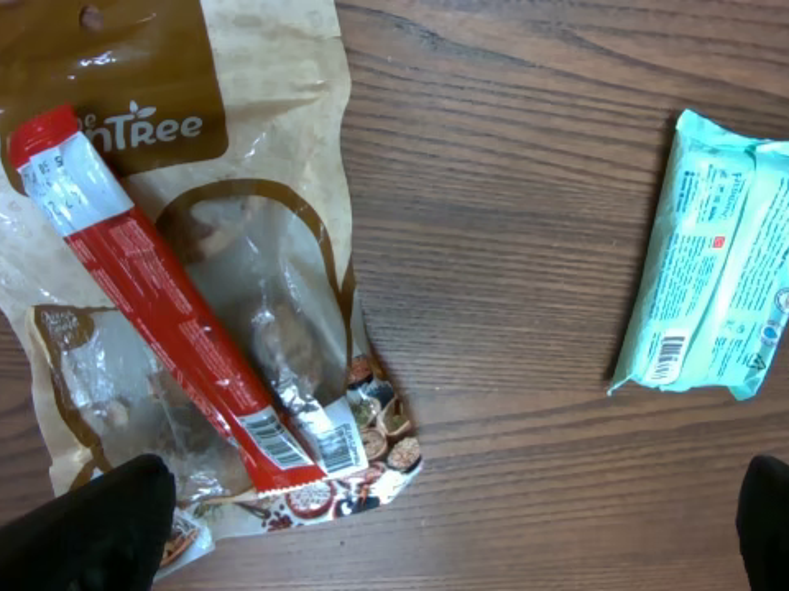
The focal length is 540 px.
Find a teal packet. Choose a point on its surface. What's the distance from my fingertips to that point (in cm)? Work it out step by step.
Where the fingertips would meet: pixel (441, 485), depth ≈ 9.5 cm
Teal packet: pixel (753, 189), depth ≈ 21.8 cm
Ahead = object depth - fingertip depth = 21.8 - 9.5 = 12.3 cm
Right of the fingertips ≈ 12.7 cm
Down from the fingertips ≈ -7.8 cm
Total distance = √(ahead² + right² + down²) = √(12.3² + 12.7² + (-7.8)²) = 19.3 cm
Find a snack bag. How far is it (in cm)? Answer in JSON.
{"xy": [209, 109], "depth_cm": 17.7}
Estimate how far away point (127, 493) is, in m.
0.080
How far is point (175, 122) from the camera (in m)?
0.174
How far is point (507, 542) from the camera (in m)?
0.303
